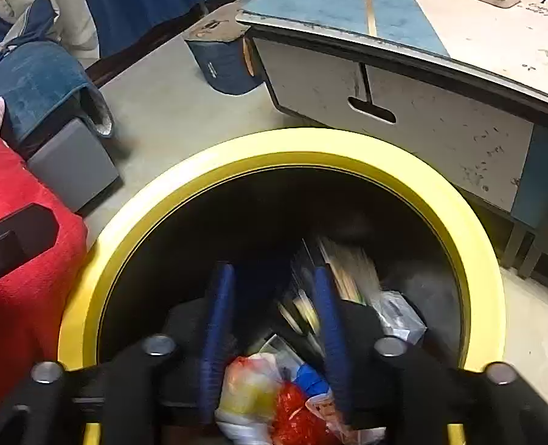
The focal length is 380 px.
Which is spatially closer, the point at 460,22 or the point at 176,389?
the point at 176,389

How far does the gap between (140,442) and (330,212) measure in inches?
10.09

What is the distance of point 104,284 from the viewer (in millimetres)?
250

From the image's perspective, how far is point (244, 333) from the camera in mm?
414

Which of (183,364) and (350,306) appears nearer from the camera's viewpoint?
(183,364)

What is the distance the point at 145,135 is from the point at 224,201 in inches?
45.16

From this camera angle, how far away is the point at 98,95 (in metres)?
0.95

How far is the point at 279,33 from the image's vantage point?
2.081 feet

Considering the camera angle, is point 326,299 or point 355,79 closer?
point 326,299

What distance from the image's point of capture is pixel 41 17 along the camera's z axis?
1187 mm

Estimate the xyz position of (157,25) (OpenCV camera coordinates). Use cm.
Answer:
(-65.1, -107.8, 178.7)

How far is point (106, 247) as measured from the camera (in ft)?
0.85

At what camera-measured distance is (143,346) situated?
0.08 m

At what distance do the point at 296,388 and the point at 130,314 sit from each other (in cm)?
18.7

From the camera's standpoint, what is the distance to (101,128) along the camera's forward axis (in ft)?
3.43

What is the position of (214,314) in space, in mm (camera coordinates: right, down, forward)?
(-15, 24, 92)

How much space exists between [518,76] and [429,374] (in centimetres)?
43.5

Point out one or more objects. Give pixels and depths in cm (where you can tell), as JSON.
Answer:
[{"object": "low coffee table", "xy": [490, 51], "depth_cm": 39.1}, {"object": "blurred dark wrapper", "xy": [308, 282]}, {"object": "red wrapper", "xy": [301, 416], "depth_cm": 33.3}]
